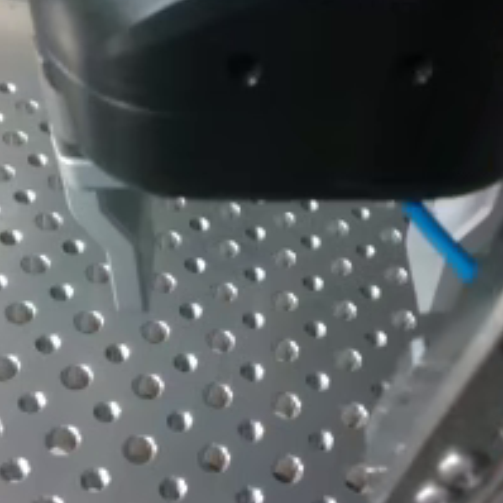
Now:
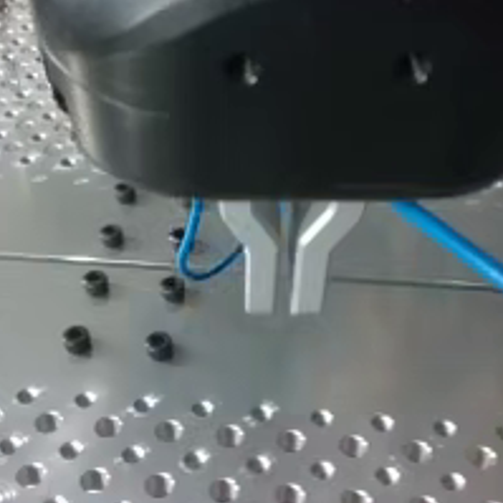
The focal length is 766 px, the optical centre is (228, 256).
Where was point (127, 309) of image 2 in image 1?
out of view
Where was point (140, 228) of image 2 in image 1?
out of view
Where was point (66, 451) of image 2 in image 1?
out of view
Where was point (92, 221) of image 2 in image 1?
out of view
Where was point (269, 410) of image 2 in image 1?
out of view
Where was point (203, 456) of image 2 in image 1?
out of view
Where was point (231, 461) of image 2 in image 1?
out of view
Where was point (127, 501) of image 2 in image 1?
out of view
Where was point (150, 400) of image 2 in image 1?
out of view
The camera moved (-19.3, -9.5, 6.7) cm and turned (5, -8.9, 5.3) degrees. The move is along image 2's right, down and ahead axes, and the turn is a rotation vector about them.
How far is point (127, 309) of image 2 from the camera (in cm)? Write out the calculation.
In image 1: out of view, so can't triangulate
Estimated depth ≈ 29.3 cm
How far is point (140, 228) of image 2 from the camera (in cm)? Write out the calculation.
In image 1: out of view, so can't triangulate
Estimated depth ≈ 33.0 cm
